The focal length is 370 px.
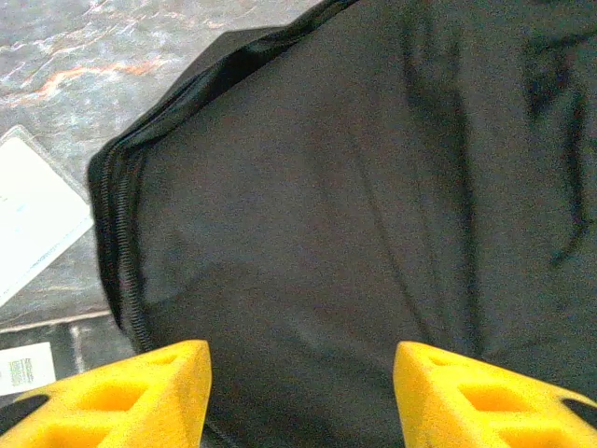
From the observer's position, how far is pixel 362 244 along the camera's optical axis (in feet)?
0.725

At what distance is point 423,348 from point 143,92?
26.9 cm

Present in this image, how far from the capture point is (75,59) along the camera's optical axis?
26.7cm

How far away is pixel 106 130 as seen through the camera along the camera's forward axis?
0.268 meters

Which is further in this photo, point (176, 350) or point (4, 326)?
point (4, 326)

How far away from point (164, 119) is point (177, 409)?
0.533ft

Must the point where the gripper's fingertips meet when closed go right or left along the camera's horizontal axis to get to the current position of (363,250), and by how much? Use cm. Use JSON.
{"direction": "right", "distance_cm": 3.7}

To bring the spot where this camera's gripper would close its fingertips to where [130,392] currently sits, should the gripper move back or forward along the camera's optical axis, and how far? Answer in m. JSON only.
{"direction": "back", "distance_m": 0.022}

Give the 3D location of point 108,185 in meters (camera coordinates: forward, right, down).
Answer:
(0.184, -0.099, -0.018)

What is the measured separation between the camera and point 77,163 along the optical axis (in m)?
0.265

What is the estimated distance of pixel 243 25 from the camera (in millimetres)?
282

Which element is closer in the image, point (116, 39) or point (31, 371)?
point (31, 371)

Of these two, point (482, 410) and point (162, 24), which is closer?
point (482, 410)

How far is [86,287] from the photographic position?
0.863 ft

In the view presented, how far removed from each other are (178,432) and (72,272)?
23.7 cm

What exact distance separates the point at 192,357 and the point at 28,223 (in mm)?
249

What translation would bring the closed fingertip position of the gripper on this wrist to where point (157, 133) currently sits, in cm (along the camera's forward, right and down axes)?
(10.6, -8.0, -8.3)

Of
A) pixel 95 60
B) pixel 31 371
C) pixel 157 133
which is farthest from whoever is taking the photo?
pixel 95 60

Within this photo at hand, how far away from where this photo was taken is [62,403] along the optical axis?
2.43 inches

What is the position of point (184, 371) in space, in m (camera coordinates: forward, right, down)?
(0.075, -0.024, 0.031)

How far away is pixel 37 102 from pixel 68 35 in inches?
2.16

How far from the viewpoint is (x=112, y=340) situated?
24.9 centimetres

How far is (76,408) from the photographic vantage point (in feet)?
0.203

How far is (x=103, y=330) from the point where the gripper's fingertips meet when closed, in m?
0.210

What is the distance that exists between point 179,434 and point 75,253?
0.777 feet

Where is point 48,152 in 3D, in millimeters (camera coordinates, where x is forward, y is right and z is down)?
(263, -184, -50)

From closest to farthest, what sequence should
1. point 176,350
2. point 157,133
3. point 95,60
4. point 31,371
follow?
point 176,350 → point 157,133 → point 31,371 → point 95,60
